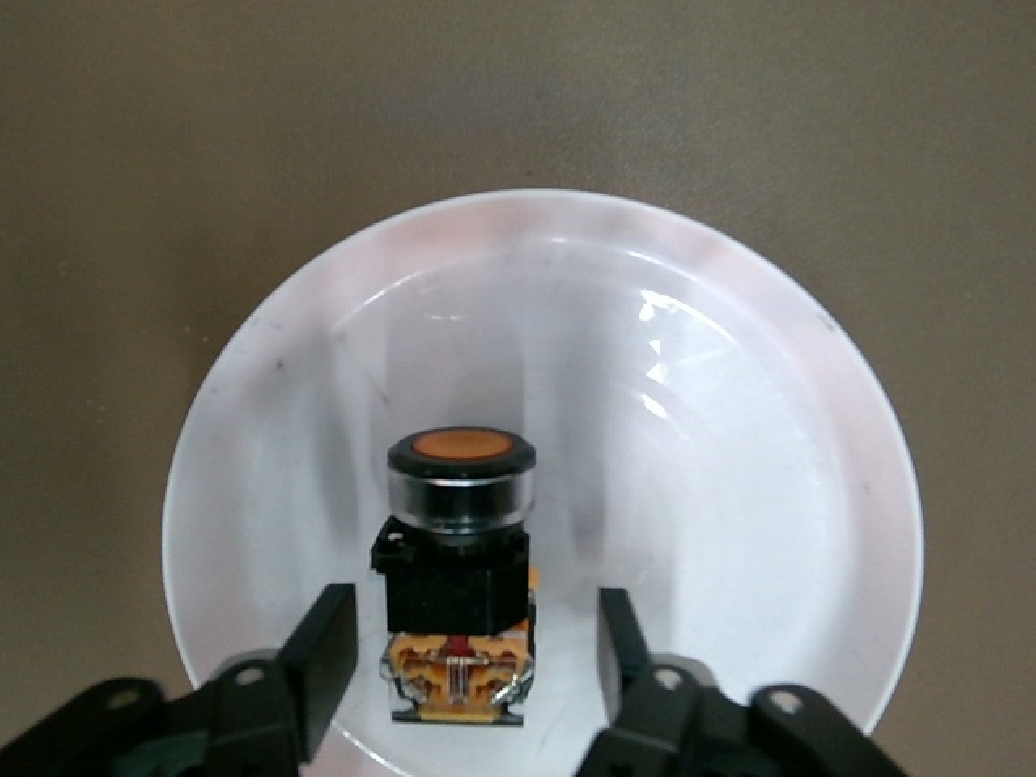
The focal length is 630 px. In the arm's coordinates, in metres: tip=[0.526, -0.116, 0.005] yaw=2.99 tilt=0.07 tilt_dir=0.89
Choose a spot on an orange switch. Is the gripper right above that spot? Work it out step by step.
Orange switch: pixel (458, 557)
Going straight down, the gripper lands at: (480, 619)
Offset right in the image ≈ -0.003 m
Offset up in the image ≈ 0.025 m
Image right, in the arm's axes = (cos(yaw), sin(yaw)) = (cos(2.99), sin(2.99)) = (-0.989, 0.151)
Image up, in the arm's axes = (-sin(yaw), cos(yaw)) = (-0.151, -0.989)
Move = offset right · image right + offset up · image up = -0.003 · (-0.989, 0.151) + 0.025 · (-0.151, -0.989) = (-0.001, -0.025) m
New position = tip + move = (0.526, -0.116) + (-0.001, -0.025) = (0.525, -0.141) m
Length of the move = √((-0.001)² + (-0.025)²) = 0.025 m
Lined up (within 0.02 m)? 0.025 ≥ 0.02, so no
